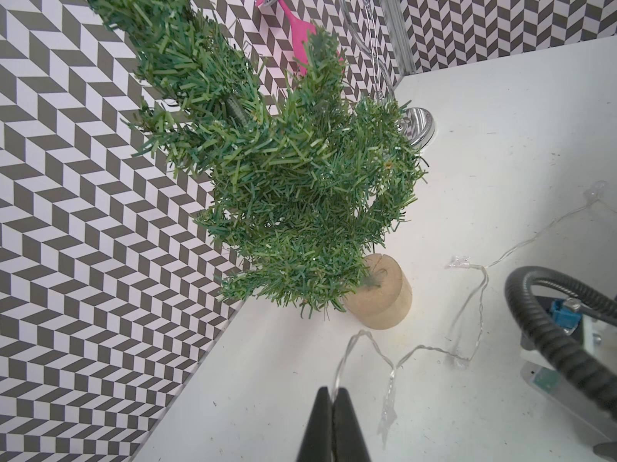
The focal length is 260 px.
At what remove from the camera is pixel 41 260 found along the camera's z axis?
1.216ft

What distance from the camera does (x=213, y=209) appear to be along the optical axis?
0.720ft

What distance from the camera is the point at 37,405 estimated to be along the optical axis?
396 mm

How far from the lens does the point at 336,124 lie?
0.621 ft

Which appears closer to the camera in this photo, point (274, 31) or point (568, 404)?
point (568, 404)

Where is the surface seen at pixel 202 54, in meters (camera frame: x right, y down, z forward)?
(-0.062, -0.097, 0.159)

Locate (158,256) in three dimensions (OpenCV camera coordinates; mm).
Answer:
(-266, 44, 470)

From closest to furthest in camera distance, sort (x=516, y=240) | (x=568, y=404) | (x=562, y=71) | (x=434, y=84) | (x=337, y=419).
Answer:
(x=337, y=419) < (x=568, y=404) < (x=516, y=240) < (x=562, y=71) < (x=434, y=84)

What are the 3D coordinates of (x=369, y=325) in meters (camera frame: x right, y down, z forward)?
(0.086, 0.125, 0.356)

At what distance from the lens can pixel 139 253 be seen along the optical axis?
1.471ft

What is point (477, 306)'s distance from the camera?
312 millimetres

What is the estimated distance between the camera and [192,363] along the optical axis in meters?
0.55

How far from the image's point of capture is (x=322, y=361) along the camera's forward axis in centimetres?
38.0

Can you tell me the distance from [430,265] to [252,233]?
0.28m

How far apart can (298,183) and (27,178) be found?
1.272ft

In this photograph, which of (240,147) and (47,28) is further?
(47,28)

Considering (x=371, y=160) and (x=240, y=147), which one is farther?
(x=371, y=160)

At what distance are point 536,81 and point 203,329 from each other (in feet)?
2.54

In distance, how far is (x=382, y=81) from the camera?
0.73 meters

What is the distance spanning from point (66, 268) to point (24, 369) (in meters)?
0.15

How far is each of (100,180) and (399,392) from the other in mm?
477

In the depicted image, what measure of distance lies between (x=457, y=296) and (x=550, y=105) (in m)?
0.34

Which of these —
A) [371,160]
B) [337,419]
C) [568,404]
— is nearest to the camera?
[337,419]
